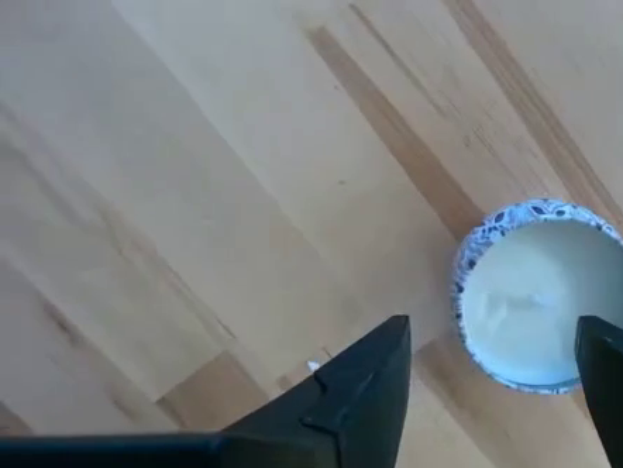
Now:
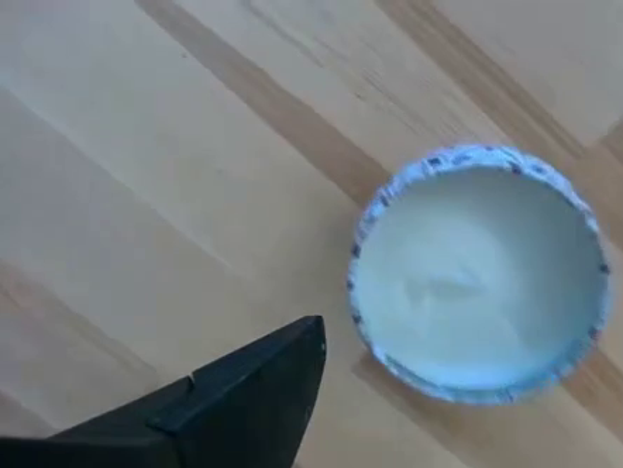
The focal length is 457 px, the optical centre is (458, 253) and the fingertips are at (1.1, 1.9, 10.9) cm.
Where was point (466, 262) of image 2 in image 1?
[541, 287]
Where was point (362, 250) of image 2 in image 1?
[477, 264]
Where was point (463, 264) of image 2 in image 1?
[538, 288]
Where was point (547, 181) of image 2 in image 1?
[616, 238]
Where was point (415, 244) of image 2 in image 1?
[509, 267]
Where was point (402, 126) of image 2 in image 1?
[495, 174]
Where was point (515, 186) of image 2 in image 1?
[594, 238]
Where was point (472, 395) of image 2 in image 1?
[529, 387]
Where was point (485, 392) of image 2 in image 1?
[539, 386]
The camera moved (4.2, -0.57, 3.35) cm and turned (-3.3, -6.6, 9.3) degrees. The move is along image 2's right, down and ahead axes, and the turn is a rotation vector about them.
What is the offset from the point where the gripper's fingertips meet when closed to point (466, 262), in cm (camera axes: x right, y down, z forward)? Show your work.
Match in image 1: (541, 287)
Lens distortion: small
Without the rotation = (541, 287) rotated by (3.3, 6.6, -9.3) degrees = (599, 243)
Disparity in x = 599 - 466 = 133 px
Pixels from centre = 599 - 458 = 141 px
Depth = (focal length * move right - pixels from centre * move ahead) / disparity = (457 * 4.2 - 141 * 3.35) / 133 = (1919.4 - 472.35) / 133 = 1447.05 / 133 = 10.9 cm
Right of the camera = (x - centre x) * depth / focal length = (466 - 458) * 10.9 / 457 = 0.2 cm
Down from the camera = (y - centre y) * depth / focal length = (262 - 253) * 10.9 / 457 = 0.2 cm
Offset = (right, down, depth) - fingertips = (0.2, 0.2, 10.9) - (1.1, 1.9, 10.9) = (-0.9, -1.7, 0.0) cm
Would closing now pinch that exact spot? maybe
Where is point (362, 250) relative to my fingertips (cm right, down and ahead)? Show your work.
Match in image 1: (477, 264)
Lens distortion: small
Without the rotation = (477, 264) rotated by (3.3, 6.6, -9.3) degrees = (529, 230)
Disparity in x = 529 - 362 = 167 px
Pixels from centre = 529 - 458 = 71 px
Depth = (focal length * move right - pixels from centre * move ahead) / disparity = (457 * 4.2 - 71 * 3.35) / 167 = (1919.4 - 237.85) / 167 = 1681.55 / 167 = 10.1 cm
Right of the camera = (x - centre x) * depth / focal length = (362 - 458) * 10.1 / 457 = -2.1 cm
Down from the camera = (y - centre y) * depth / focal length = (250 - 253) * 10.1 / 457 = -0.1 cm
Offset = (right, down, depth) - fingertips = (-2.1, -0.1, 10.1) - (1.1, 1.9, 10.9) = (-3.2, -2.0, -0.8) cm
Would closing now pinch that exact spot? no
